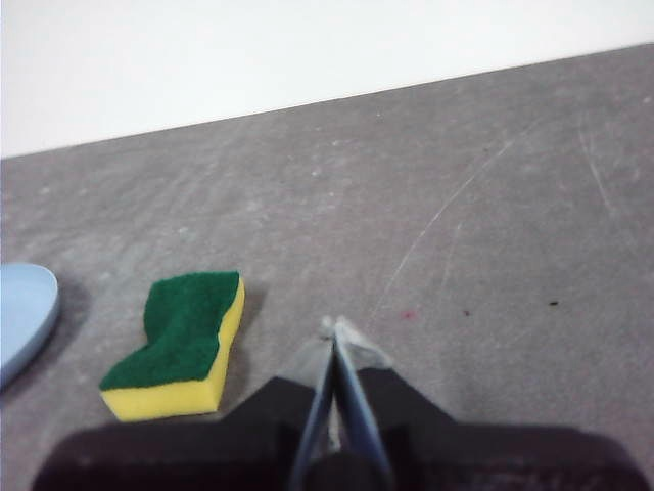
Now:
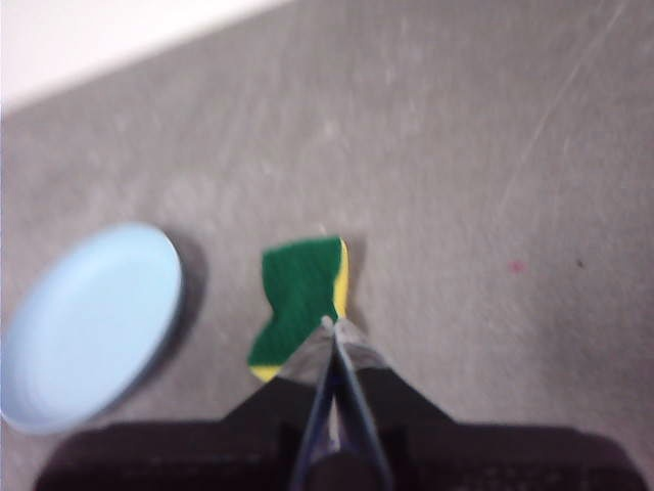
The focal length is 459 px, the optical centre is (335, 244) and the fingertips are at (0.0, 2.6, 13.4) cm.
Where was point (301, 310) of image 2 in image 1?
[180, 334]
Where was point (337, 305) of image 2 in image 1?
[222, 336]
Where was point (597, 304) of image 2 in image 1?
[481, 346]
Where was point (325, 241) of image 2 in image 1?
[223, 274]
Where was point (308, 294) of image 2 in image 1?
[191, 318]
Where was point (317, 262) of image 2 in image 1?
[209, 292]
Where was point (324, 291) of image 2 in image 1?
[210, 319]
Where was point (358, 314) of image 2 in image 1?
[243, 355]
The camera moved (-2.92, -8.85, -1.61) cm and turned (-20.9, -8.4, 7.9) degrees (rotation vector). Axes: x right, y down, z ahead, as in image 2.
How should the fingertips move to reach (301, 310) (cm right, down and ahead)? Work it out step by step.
Match in image 1: (180, 334)
Lens distortion: small
Corrected for the turn = (180, 334) rotated by (20.9, 8.4, -7.9) degrees = (255, 180)
Disparity in y = 180 − 310 = -130 px
Pixels from centre = 180 − 244 = -64 px
Depth = (focal length × move down − pixels from centre × move ahead) ÷ disparity = (459 × (-8.85) − (-64) × (-1.61)) ÷ (-130) = (-4062.15 − 103.04) ÷ (-130) = -4165.19 ÷ (-130) = 32.0 cm
Right of the camera = (x − centre x) × depth ÷ focal length = (301 − 335) × 32.0 ÷ 459 = -2.4 cm
Down from the camera = (y − centre y) × depth ÷ focal length = (310 − 244) × 32.0 ÷ 459 = 4.6 cm
From the fingertips = (right, down, depth) − fingertips = (-2.4, 4.6, 32.0) − (0.0, 2.6, 13.4) = (-2.4, 2.0, 18.6) cm
Between the fingers? no
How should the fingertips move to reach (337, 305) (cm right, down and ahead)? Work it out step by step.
Match in image 1: (222, 336)
Lens distortion: small
Corrected for the turn = (222, 336) rotated by (20.9, 8.4, -7.9) degrees = (294, 176)
Disparity in y = 176 − 305 = -129 px
Pixels from centre = 176 − 244 = -68 px
Depth = (focal length × move down − pixels from centre × move ahead) ÷ disparity = (459 × (-8.85) − (-68) × (-1.61)) ÷ (-129) = (-4062.15 − 109.48) ÷ (-129) = -4171.63 ÷ (-129) = 32.3 cm
Right of the camera = (x − centre x) × depth ÷ focal length = (337 − 335) × 32.3 ÷ 459 = 0.1 cm
Down from the camera = (y − centre y) × depth ÷ focal length = (305 − 244) × 32.3 ÷ 459 = 4.3 cm
From the fingertips = (right, down, depth) − fingertips = (0.1, 4.3, 32.3) − (0.0, 2.6, 13.4) = (0.1, 1.7, 18.9) cm
Between the fingers? no
